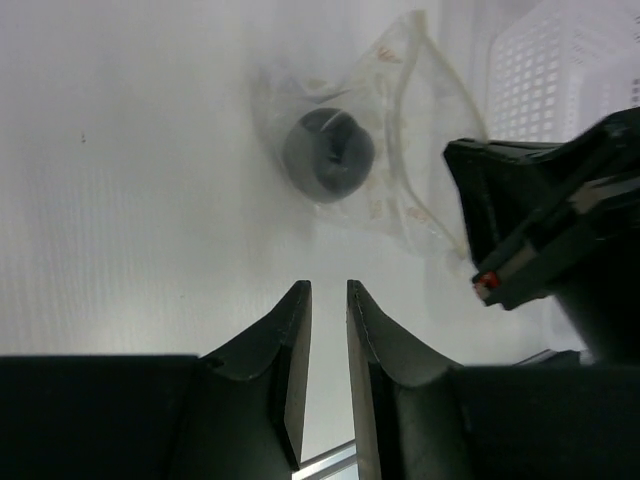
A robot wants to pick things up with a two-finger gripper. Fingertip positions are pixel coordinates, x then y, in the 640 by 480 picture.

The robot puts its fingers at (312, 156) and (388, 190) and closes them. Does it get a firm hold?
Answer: No

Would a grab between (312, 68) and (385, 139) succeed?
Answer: No

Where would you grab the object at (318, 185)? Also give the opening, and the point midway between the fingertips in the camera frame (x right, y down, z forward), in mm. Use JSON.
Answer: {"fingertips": [[292, 195], [362, 124]], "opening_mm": 90, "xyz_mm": [3, -66, 315]}

